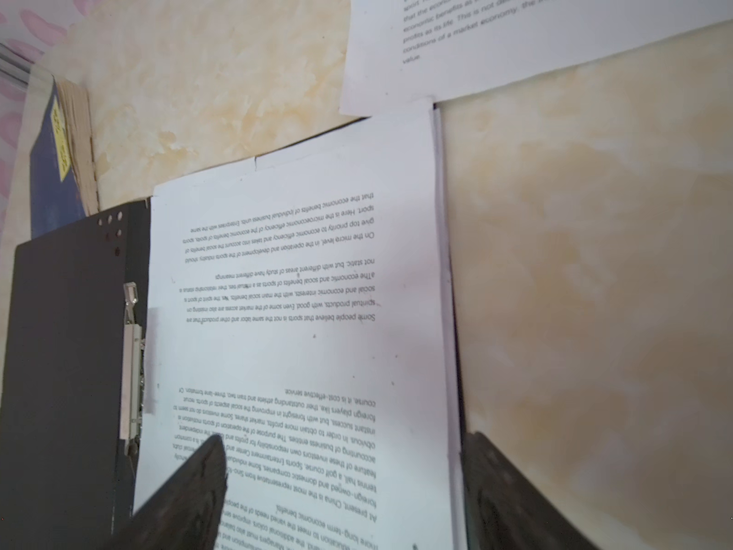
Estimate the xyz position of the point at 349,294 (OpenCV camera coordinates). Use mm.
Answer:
(-9, 9, 158)

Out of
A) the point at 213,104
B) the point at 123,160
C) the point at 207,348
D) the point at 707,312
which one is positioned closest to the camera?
the point at 707,312

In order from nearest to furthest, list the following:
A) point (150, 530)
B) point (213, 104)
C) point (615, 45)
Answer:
1. point (150, 530)
2. point (615, 45)
3. point (213, 104)

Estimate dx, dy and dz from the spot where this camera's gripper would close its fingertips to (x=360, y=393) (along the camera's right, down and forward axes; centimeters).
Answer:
(0.5, 0.3, 5.5)

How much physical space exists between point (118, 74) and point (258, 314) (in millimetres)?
329

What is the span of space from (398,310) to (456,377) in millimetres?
36

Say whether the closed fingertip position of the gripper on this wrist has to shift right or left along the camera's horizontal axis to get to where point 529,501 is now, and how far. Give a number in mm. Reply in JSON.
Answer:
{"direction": "right", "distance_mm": 43}

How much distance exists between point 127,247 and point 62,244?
11.2cm

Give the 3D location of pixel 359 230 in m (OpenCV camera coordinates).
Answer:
(-0.004, -0.021, 0.160)

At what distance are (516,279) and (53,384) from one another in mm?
389

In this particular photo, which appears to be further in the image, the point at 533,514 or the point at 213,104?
the point at 213,104

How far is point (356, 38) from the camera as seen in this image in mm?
184

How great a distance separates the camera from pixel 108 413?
0.227 meters

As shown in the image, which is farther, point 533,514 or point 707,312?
point 707,312

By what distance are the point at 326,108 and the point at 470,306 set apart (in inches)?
5.40

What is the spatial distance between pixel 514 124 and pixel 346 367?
13.0cm

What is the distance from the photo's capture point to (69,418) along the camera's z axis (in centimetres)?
24.8

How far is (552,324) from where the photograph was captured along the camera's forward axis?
0.125 meters

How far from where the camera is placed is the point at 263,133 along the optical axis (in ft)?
0.676

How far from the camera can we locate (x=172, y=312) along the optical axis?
210mm

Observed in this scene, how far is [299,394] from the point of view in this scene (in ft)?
0.531

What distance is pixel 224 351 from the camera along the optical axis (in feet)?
0.614

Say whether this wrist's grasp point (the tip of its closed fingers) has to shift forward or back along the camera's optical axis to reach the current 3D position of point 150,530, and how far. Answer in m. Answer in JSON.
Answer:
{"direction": "back", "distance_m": 0.037}

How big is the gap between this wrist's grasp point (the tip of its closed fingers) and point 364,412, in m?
0.054

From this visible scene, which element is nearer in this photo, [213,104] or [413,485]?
[413,485]

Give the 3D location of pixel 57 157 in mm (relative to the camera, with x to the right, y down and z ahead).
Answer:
(-345, -123, 317)

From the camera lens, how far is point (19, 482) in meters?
0.270
